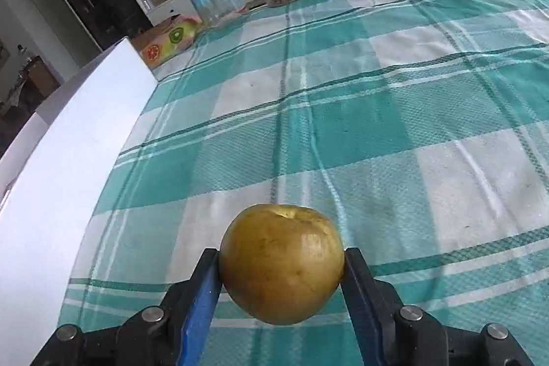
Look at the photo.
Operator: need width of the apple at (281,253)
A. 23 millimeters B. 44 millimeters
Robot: B
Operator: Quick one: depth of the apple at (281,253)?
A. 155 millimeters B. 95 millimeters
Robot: B
